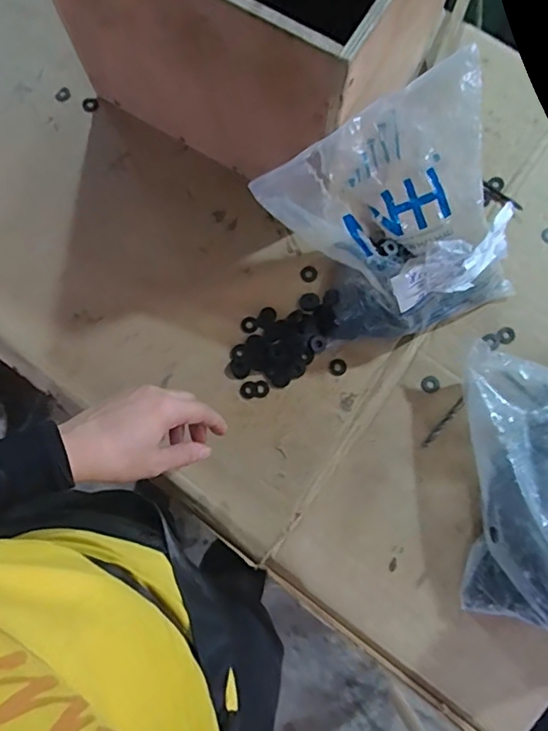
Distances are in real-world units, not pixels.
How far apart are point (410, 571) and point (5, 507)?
0.379m

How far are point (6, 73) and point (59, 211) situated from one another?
20.2cm

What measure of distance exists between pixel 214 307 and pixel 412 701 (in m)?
1.114

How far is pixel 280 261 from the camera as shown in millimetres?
604

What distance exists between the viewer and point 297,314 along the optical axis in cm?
58.1

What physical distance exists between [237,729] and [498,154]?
2.109 ft

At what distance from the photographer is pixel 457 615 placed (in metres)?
0.518

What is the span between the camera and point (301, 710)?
1214mm

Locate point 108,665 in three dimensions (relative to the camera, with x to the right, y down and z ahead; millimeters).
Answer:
(-84, 153, 269)

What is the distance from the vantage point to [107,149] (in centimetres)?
63.7

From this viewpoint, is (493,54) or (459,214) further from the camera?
(493,54)

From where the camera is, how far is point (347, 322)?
1.859ft

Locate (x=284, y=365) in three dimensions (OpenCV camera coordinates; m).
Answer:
(0.011, 0.000, 0.570)

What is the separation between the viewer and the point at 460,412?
0.563 m

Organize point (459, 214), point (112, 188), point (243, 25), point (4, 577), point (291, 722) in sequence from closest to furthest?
point (4, 577)
point (243, 25)
point (459, 214)
point (112, 188)
point (291, 722)

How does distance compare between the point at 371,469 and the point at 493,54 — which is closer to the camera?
the point at 371,469

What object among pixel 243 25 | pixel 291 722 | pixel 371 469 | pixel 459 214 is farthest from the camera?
pixel 291 722

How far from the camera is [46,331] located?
58.5 centimetres

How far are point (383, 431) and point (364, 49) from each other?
352 millimetres

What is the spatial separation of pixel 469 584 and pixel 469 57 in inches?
19.03

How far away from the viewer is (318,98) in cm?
42.9

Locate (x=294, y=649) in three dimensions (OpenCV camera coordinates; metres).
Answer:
(0.049, 0.665, 1.232)

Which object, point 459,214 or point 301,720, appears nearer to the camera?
point 459,214
